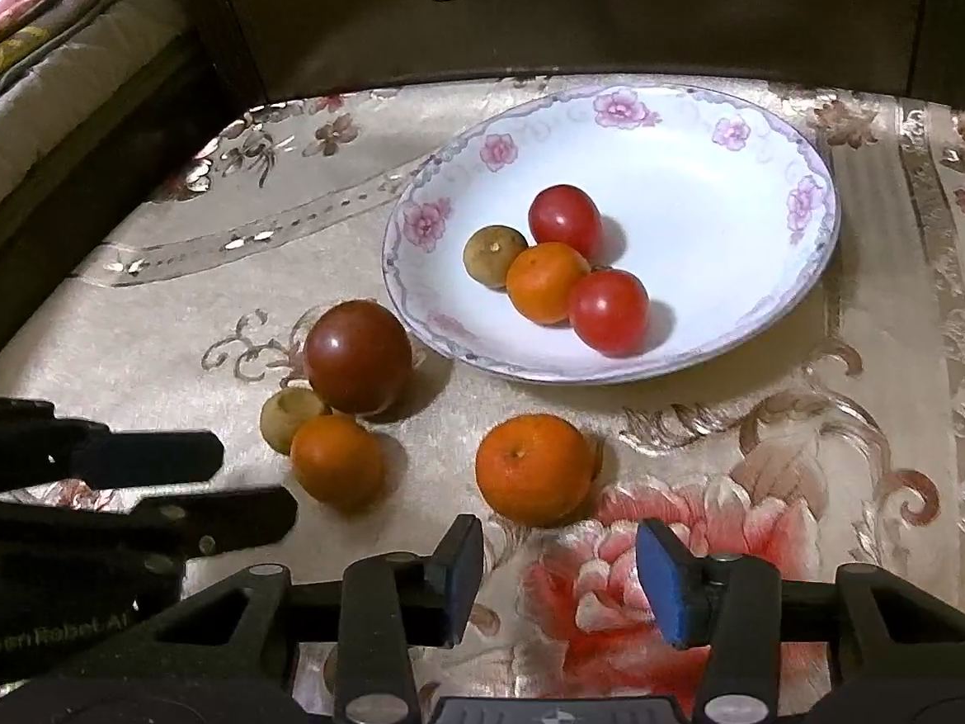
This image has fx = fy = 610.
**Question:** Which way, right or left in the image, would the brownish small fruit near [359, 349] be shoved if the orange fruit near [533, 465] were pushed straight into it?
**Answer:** Left

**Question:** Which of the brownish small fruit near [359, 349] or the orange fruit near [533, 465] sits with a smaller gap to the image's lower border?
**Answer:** The orange fruit

